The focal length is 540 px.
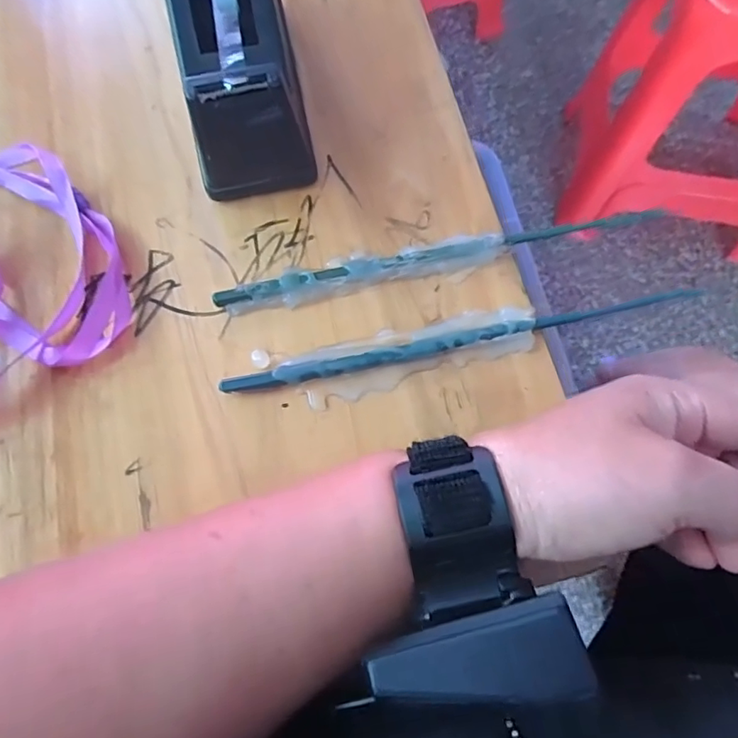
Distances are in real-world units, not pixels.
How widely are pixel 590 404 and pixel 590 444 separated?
0.065 ft

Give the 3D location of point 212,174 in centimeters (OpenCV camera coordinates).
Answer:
(-8.0, -10.0, 27.9)

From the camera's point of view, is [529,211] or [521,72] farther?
[521,72]

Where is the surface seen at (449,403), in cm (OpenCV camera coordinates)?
(3.9, 1.6, 26.0)

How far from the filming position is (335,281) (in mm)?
276

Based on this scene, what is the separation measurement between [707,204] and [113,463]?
3.386ft

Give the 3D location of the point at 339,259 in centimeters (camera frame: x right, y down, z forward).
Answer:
(-1.5, -5.8, 28.5)

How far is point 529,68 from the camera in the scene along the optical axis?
1.26m

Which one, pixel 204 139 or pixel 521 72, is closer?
pixel 204 139

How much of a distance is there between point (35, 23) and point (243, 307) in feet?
0.83

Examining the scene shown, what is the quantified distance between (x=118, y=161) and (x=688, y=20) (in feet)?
2.61

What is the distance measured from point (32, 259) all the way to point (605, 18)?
56.26 inches

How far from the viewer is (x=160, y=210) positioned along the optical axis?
299mm

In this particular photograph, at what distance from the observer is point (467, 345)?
26.5cm

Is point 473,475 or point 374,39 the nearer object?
point 473,475

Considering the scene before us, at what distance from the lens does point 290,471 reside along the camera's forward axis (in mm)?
250

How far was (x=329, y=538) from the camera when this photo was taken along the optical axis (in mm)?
175

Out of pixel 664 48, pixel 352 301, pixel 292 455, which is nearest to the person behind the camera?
pixel 292 455

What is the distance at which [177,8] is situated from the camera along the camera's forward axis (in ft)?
0.87

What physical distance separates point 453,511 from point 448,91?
10.09 inches

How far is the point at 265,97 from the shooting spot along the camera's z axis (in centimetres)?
24.6

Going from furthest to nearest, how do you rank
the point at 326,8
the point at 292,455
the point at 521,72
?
the point at 521,72
the point at 326,8
the point at 292,455

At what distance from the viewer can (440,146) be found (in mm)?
309
